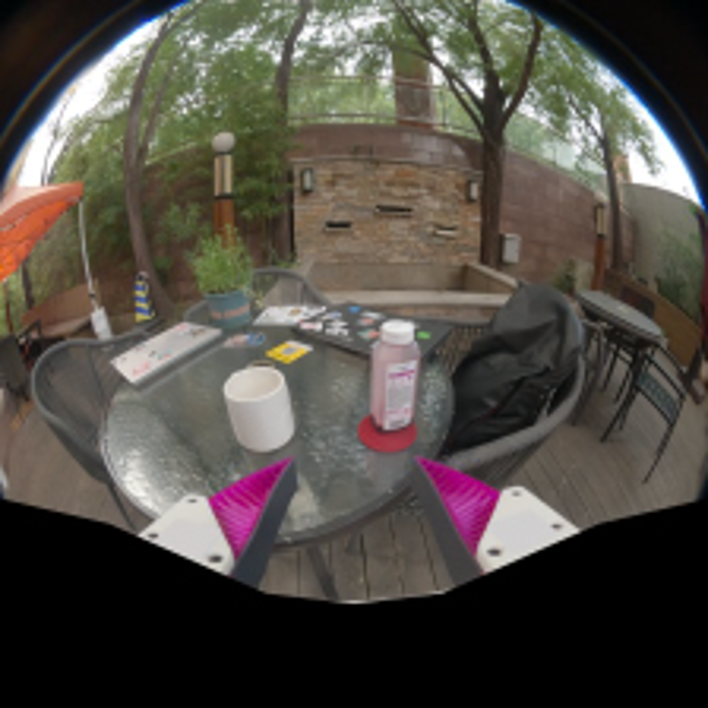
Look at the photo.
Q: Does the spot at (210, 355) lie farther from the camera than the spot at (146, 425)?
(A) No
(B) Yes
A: (B)
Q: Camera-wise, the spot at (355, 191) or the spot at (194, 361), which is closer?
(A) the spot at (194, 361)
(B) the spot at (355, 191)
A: (A)
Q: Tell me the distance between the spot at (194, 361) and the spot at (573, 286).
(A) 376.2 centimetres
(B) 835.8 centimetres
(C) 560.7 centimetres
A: (C)
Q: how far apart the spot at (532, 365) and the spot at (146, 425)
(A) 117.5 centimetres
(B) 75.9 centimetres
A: (B)
